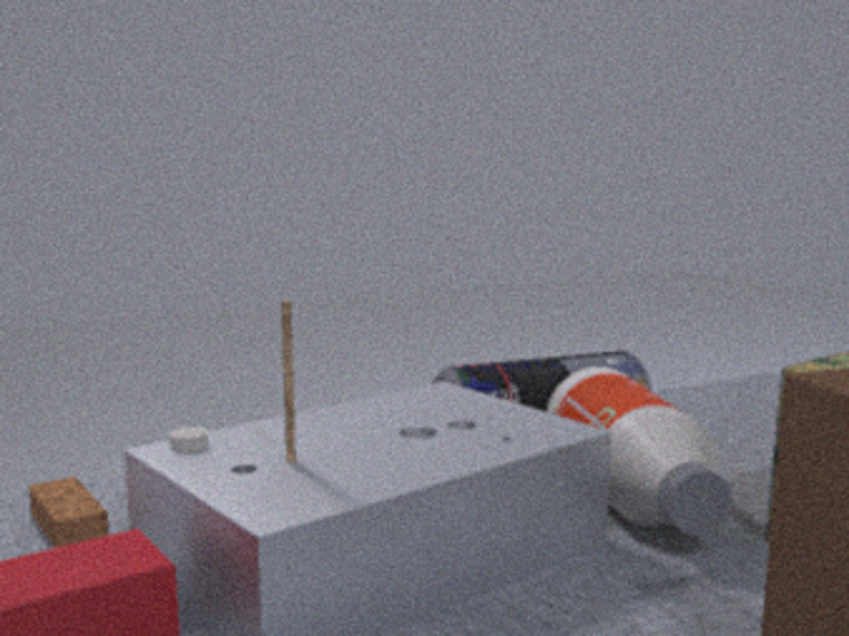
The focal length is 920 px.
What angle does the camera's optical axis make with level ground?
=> approximately 11 degrees
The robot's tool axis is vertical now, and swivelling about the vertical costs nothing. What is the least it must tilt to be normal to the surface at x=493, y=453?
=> approximately 2 degrees
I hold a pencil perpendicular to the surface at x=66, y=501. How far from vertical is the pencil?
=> approximately 0 degrees
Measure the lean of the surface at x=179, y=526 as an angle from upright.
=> approximately 0 degrees
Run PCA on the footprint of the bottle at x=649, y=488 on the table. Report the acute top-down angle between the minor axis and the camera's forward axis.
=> approximately 80 degrees
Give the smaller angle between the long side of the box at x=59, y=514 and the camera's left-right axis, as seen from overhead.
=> approximately 55 degrees
